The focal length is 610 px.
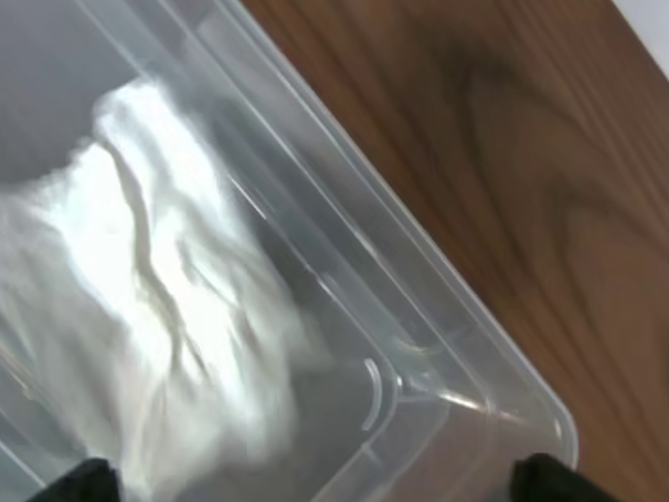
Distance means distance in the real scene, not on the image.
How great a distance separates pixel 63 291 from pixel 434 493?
0.187m

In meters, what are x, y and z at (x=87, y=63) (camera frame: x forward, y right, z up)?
(0.246, -0.100, 0.076)

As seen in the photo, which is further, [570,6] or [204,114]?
[570,6]

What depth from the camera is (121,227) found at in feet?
0.800

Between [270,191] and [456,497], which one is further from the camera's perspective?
[456,497]

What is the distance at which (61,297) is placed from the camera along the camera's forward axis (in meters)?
0.235

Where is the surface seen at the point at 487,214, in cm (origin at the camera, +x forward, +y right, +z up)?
(30.3, 7.4, 1.8)

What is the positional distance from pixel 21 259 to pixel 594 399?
0.277 metres

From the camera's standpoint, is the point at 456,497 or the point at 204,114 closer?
the point at 204,114

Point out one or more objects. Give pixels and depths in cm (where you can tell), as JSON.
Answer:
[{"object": "clear tub", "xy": [458, 376]}, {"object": "crumpled tissue", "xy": [147, 301], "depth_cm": 24.4}]

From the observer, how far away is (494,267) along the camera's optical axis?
30.2 cm

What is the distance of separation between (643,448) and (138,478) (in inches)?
10.04

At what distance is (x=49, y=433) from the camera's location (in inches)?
9.09

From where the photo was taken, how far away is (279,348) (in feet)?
0.852

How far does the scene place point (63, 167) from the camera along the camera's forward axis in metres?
0.240

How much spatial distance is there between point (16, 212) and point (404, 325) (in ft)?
0.556

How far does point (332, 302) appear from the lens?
0.269m

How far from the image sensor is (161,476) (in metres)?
0.241
